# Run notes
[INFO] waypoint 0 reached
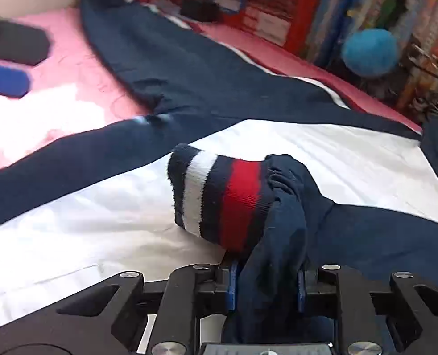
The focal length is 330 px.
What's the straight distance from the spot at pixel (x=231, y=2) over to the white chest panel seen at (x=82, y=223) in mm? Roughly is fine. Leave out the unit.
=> 509
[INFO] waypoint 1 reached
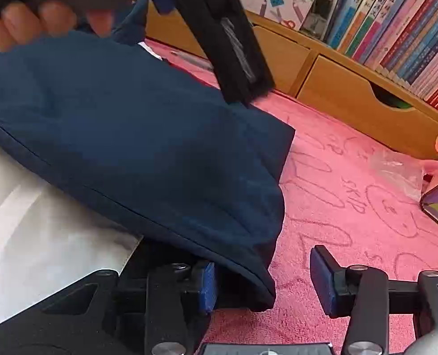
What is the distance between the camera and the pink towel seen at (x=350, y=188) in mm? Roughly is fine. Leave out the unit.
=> 299
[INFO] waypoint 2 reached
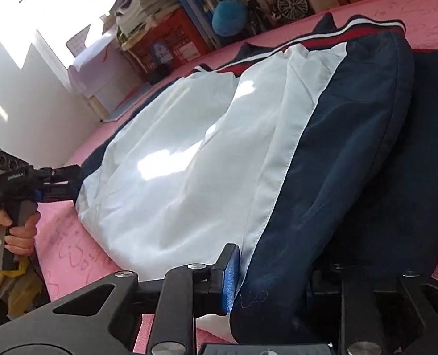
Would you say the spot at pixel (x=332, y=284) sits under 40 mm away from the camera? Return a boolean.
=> false
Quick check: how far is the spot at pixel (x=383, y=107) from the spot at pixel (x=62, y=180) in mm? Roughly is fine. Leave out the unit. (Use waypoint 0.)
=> 391
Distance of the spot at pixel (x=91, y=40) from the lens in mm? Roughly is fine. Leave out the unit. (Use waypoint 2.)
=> 946
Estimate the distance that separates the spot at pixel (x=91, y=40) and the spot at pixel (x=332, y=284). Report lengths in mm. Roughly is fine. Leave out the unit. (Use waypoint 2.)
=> 1072
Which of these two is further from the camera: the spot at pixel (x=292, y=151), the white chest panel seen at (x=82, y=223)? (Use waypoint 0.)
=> spot at pixel (x=292, y=151)
